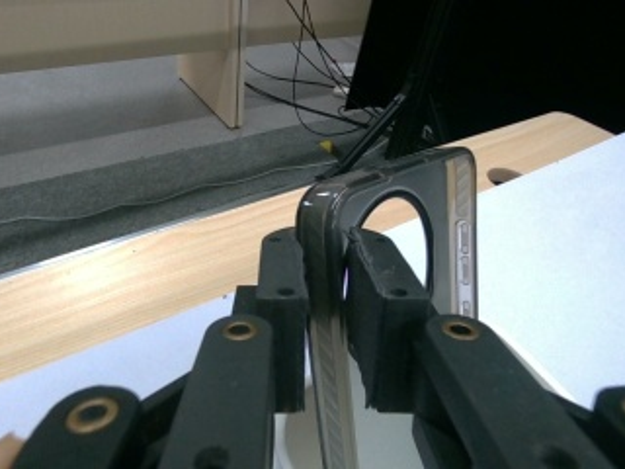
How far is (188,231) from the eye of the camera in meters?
0.352

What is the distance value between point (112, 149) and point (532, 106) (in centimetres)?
140.3

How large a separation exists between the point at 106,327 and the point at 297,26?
61.29 inches

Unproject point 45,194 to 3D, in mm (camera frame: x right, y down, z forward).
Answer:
(-864, -130, 1319)

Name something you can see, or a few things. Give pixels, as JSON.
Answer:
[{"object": "grey case", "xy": [454, 229]}]

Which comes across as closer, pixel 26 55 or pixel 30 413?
pixel 30 413

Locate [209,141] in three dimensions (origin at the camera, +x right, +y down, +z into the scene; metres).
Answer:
(-0.409, -0.368, 1.662)

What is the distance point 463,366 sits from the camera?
6.3 centimetres

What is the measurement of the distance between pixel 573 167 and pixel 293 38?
1.364m

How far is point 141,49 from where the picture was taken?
1.369m

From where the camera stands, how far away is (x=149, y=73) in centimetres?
205.4

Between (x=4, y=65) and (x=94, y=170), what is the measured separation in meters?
0.398

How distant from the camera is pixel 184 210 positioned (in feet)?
4.430

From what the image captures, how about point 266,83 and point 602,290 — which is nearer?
point 602,290

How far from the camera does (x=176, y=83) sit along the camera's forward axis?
6.585 ft

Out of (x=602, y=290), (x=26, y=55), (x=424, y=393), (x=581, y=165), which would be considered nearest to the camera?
(x=424, y=393)

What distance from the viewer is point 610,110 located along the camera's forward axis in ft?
3.529

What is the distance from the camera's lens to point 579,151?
546mm
